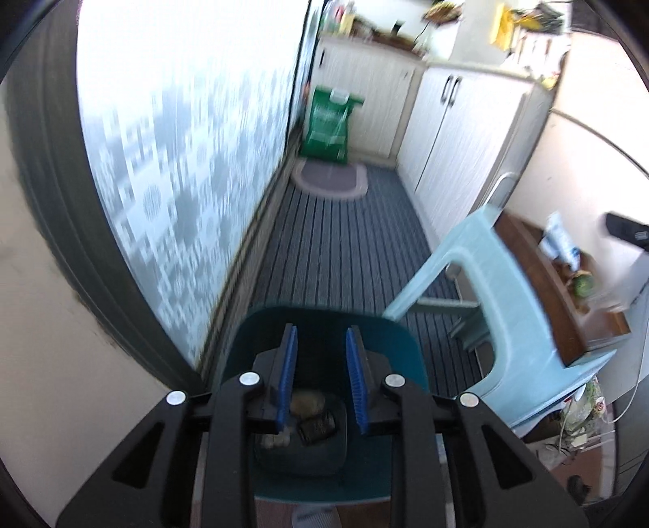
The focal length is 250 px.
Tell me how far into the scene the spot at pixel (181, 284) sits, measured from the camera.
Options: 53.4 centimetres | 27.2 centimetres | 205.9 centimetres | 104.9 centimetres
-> 27.2 centimetres
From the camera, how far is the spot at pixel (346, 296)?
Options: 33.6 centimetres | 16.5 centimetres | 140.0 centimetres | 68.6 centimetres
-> 68.6 centimetres
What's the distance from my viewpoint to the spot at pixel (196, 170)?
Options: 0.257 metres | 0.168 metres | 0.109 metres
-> 0.257 metres
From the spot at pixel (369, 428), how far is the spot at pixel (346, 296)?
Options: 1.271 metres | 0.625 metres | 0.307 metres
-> 0.625 metres
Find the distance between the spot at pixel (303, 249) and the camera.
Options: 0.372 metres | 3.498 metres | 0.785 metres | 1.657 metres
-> 0.785 metres
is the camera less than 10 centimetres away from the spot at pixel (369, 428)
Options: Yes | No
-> Yes
